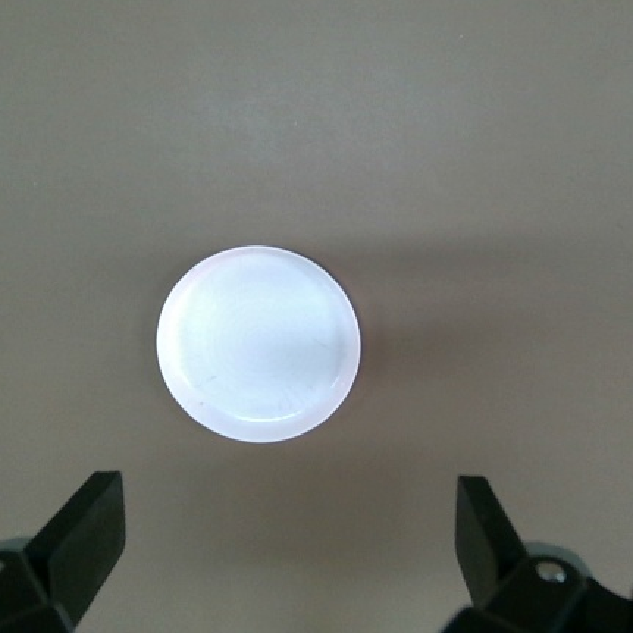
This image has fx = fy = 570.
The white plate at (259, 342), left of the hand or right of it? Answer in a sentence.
The lateral correction needed for the white plate at (259, 342) is to the left.

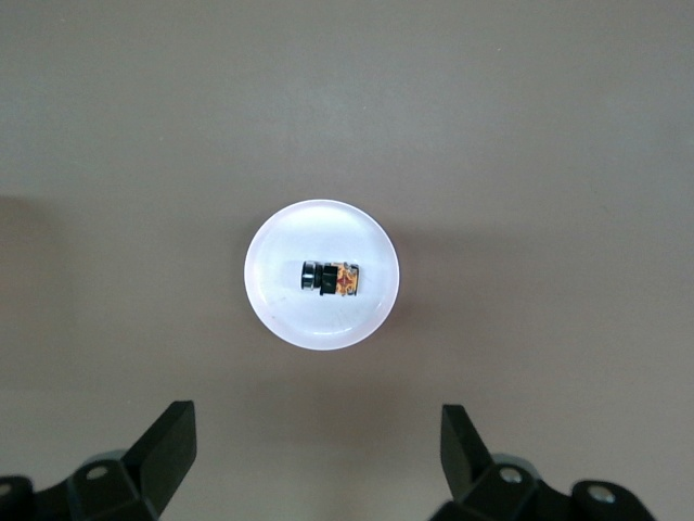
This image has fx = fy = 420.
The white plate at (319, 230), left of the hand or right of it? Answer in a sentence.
The lateral correction needed for the white plate at (319, 230) is to the left.

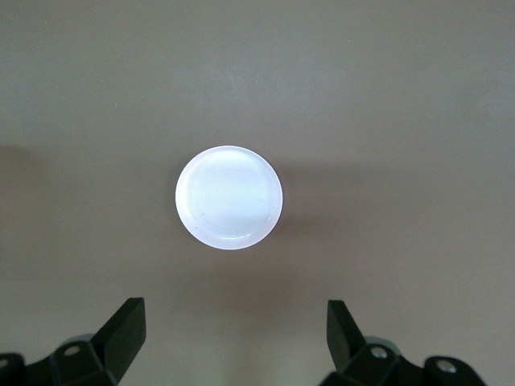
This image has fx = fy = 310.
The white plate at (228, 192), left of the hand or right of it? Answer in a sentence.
The lateral correction needed for the white plate at (228, 192) is to the left.

